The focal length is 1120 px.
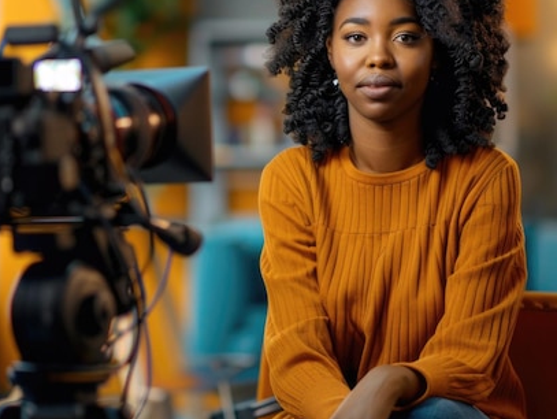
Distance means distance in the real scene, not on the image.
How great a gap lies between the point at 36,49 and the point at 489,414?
3.41 metres

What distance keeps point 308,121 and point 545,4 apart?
12.3 feet

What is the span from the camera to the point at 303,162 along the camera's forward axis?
1.54m

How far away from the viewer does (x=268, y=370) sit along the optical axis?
1.58 meters

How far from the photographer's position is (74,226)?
44.8 inches

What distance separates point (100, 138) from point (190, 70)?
0.43 m

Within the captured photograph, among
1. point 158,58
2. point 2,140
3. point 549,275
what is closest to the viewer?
point 2,140

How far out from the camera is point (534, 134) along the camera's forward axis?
501 centimetres

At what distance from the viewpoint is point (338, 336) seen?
147 centimetres

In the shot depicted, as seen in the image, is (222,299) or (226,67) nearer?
(222,299)

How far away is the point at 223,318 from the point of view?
3.77m

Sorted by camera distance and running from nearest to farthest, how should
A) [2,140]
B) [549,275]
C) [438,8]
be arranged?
[2,140] < [438,8] < [549,275]

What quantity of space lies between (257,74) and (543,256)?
1544 mm

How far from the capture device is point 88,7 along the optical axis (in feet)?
14.2

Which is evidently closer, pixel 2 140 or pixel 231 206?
pixel 2 140

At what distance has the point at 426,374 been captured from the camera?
132 centimetres

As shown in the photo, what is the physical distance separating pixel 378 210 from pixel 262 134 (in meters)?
3.25

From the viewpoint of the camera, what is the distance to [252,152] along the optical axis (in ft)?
15.3

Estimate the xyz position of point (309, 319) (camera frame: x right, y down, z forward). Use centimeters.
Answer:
(4, 14, 144)

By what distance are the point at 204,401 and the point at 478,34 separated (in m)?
2.98

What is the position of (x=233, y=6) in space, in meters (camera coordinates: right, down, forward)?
(-0.20, -0.89, 4.87)

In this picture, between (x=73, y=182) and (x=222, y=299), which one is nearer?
(x=73, y=182)

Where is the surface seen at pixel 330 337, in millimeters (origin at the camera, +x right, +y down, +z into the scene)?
(68, 167, 1473)
